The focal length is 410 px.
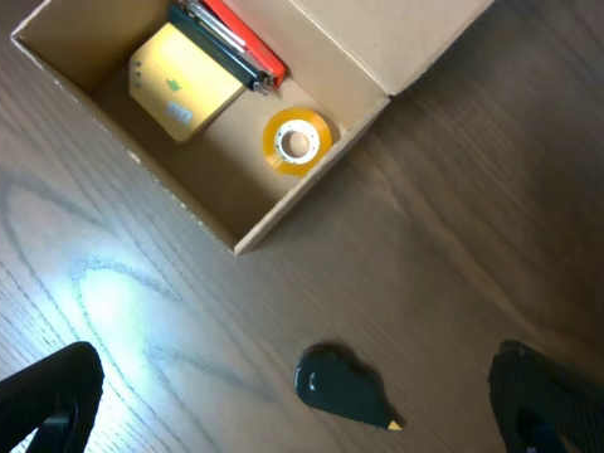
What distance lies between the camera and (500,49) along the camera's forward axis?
14.01 inches

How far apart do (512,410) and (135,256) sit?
30.7 centimetres

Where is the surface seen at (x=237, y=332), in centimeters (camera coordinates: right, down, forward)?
(-5.3, 8.7, 33.4)

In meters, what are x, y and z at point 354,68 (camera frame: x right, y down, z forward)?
(0.032, -0.097, 0.252)

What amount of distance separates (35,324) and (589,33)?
53.3cm

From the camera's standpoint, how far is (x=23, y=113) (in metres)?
0.332

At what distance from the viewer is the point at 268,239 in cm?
33.9

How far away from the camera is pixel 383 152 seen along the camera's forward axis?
34.7 centimetres

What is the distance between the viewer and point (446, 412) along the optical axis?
0.341 meters

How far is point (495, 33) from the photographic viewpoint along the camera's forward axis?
0.356m

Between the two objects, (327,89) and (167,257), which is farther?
(167,257)

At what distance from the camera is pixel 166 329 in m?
0.331

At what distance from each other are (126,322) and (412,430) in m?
0.251

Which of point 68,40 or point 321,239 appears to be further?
point 321,239

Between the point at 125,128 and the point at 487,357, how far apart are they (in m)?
0.356

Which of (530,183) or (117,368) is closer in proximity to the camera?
(117,368)

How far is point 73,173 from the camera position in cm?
33.2

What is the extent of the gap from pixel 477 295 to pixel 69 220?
0.345m

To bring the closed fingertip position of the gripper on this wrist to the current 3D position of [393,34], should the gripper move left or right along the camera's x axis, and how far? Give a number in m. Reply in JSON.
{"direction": "right", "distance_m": 0.058}

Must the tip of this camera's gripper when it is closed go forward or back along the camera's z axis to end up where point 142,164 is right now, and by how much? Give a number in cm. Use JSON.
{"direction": "forward", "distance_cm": 13.9}

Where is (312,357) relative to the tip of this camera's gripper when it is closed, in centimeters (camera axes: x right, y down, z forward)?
(1.1, 7.0, 22.9)

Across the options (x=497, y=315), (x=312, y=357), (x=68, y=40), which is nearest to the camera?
(x=68, y=40)

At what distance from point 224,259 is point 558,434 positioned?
28.6cm

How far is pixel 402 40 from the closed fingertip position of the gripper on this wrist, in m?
0.219

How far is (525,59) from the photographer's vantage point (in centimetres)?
35.7

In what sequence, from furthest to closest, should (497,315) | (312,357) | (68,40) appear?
(497,315)
(312,357)
(68,40)

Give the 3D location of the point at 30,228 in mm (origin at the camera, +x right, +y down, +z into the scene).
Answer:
(-225, 2, 329)
